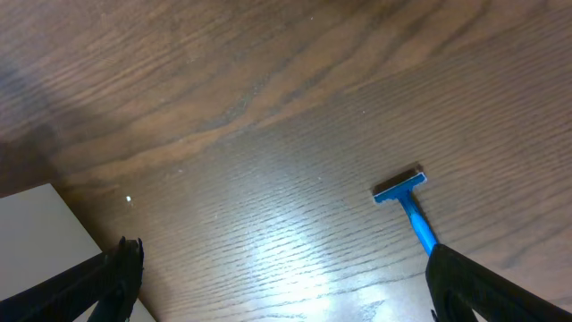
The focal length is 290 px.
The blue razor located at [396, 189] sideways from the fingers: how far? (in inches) 3.5 inches to the right
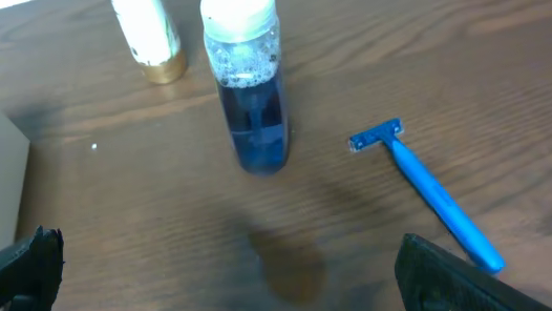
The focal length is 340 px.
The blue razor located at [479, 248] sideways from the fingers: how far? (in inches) 5.5 inches to the right
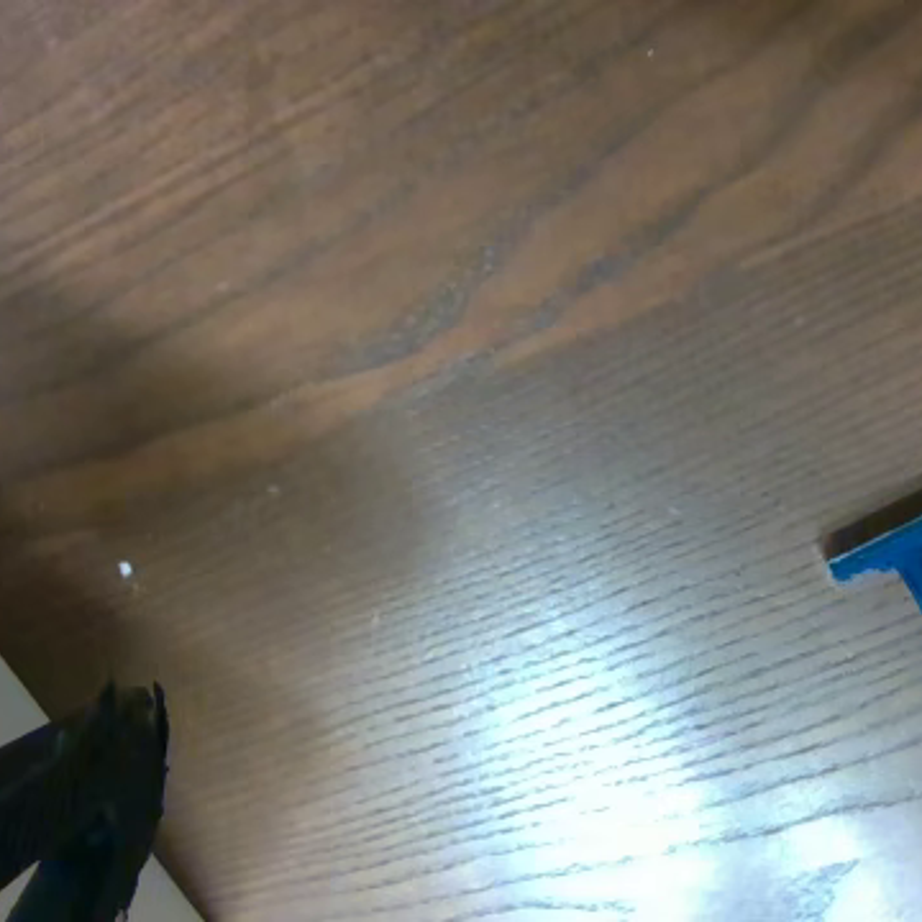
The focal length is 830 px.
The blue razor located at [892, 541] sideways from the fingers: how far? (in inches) 3.5 inches to the right
